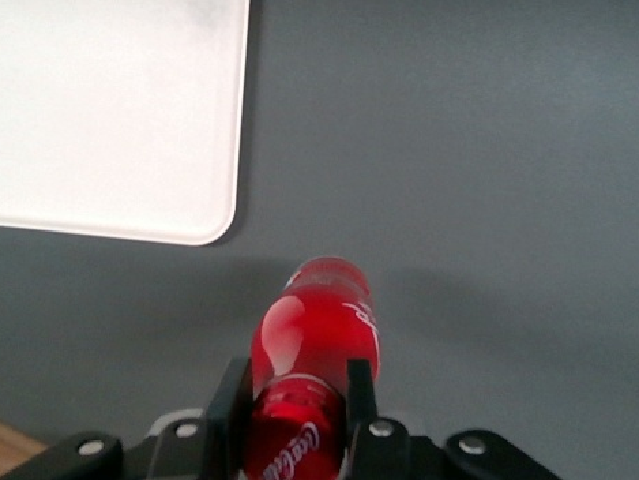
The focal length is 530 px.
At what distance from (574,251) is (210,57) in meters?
0.329

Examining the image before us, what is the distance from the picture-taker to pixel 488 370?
1.451 ft

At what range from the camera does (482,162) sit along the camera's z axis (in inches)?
16.17

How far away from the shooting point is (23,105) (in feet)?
1.379

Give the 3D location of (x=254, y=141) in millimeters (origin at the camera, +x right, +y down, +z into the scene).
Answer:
(-52, -79, 417)

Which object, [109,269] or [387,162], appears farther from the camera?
[109,269]

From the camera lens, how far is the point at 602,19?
38.6 centimetres

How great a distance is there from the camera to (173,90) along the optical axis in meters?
0.412

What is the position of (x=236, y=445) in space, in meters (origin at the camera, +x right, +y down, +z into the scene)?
(-0.021, 0.051, 0.135)

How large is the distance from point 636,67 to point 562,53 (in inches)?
2.31

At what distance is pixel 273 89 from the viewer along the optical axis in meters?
0.408

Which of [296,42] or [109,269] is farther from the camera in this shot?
[109,269]

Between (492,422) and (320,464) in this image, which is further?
(492,422)

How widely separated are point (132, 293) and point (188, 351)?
0.067 meters

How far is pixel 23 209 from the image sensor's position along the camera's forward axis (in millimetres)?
436

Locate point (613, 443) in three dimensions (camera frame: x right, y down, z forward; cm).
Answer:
(24.9, 17.2, 44.9)

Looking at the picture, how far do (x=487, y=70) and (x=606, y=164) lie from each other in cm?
12.1

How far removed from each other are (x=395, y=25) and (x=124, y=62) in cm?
21.6

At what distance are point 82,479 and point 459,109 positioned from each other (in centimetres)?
37.1

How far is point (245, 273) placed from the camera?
0.437 metres

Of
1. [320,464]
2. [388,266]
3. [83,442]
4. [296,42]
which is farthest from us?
[388,266]

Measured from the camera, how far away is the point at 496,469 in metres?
0.097

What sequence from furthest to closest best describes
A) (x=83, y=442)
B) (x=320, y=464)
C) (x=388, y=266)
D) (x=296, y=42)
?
(x=388, y=266) → (x=296, y=42) → (x=320, y=464) → (x=83, y=442)
